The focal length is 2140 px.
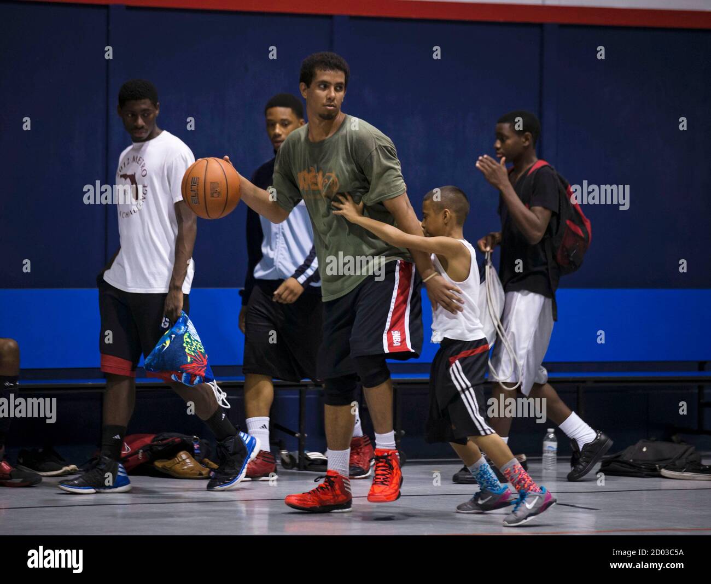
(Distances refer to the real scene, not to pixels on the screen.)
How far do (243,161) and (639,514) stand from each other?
6207mm

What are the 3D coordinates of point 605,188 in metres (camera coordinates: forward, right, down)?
(16.16, 1.88, -0.78)

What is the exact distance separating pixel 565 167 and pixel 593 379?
97.1 inches

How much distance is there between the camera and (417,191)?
1562 cm

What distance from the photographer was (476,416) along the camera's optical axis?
8859 mm

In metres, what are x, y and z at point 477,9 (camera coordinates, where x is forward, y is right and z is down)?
(15.67, 0.89, -2.07)

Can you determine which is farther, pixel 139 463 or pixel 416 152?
pixel 416 152

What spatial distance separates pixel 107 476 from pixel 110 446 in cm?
15

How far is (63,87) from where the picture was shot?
14.4 meters

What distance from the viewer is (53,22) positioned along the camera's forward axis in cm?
1427

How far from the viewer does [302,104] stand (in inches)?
511

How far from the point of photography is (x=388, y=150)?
30.0 feet

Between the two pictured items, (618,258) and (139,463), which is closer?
(139,463)

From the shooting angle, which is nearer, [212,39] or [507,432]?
[507,432]

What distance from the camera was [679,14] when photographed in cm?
1630

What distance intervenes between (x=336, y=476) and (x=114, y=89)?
576 centimetres

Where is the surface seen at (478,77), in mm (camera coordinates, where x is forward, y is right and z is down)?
(15797, 909, -1578)

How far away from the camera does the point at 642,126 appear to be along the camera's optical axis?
16359mm

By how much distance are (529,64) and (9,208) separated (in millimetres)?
4134

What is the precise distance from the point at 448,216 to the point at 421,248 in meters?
0.56
